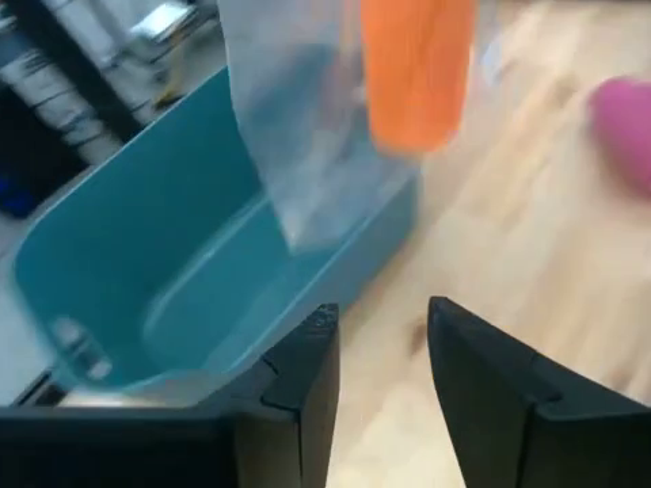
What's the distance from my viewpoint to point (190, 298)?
The depth of point (190, 298) is 15.2 inches.
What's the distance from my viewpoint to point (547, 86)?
The depth of point (547, 86) is 16.2 inches.
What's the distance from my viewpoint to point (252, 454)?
The depth of point (252, 454) is 1.6 inches.
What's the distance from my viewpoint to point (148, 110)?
The depth of point (148, 110) is 99.8 inches.
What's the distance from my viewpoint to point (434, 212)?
The depth of point (434, 212) is 14.3 inches.
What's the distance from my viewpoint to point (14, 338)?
The depth of point (14, 338) is 68.9 inches.
